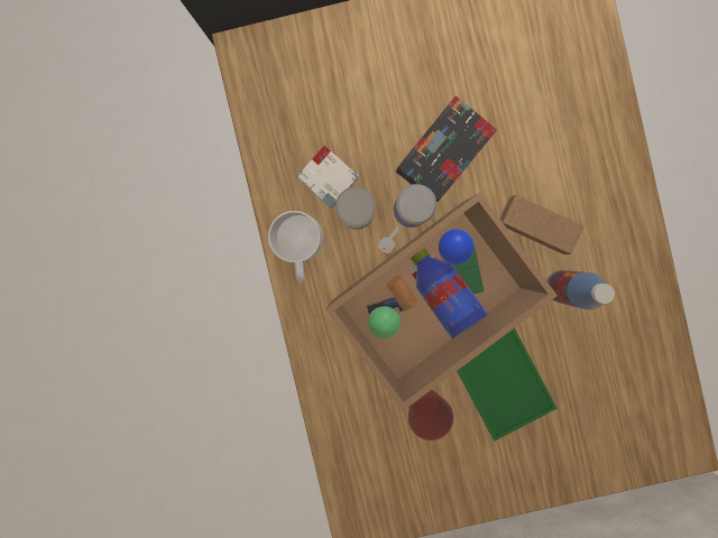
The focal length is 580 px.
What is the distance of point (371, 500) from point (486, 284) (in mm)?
455

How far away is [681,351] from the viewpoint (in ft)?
3.498

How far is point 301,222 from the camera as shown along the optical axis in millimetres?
1066

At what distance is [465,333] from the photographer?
3.409ft

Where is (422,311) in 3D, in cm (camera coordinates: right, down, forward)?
(11.7, 7.7, 106.8)

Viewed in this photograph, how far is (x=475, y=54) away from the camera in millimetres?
1057

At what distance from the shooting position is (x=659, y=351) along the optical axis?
42.00 inches

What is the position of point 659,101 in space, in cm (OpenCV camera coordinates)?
(85.4, -47.7, 165.3)

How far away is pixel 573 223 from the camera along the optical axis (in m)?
1.018

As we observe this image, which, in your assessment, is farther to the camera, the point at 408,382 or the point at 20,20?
the point at 20,20

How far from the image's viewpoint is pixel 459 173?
99.9 cm

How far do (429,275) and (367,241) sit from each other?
0.190 m

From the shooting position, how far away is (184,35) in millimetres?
1667

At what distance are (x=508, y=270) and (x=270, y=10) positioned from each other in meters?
0.627

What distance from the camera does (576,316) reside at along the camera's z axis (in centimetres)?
106.7

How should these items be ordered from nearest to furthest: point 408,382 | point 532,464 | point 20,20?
point 408,382, point 532,464, point 20,20

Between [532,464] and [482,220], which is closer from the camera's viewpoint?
[482,220]

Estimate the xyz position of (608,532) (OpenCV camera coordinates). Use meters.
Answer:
(0.430, 0.455, 0.999)

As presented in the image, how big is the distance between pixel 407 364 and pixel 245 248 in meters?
0.777

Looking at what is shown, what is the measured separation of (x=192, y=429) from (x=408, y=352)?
910 millimetres

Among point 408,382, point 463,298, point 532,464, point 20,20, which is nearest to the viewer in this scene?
point 463,298

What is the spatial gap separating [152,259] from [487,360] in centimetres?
105.8

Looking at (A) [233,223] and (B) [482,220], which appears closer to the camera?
(B) [482,220]
